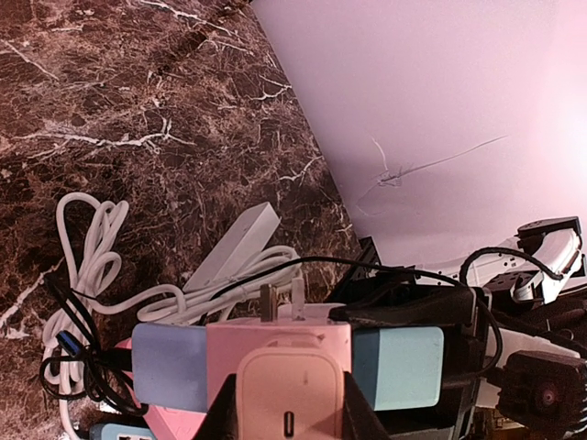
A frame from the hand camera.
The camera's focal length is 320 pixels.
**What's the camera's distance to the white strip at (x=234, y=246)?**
approx. 34.3 centimeters

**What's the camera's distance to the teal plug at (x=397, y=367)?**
approx. 12.7 centimeters

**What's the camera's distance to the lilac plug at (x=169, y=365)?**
approx. 12.5 centimeters

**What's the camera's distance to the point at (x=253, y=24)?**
approx. 62.1 centimeters

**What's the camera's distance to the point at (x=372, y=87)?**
approx. 65.2 centimeters

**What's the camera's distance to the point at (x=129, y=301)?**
approx. 25.3 centimeters

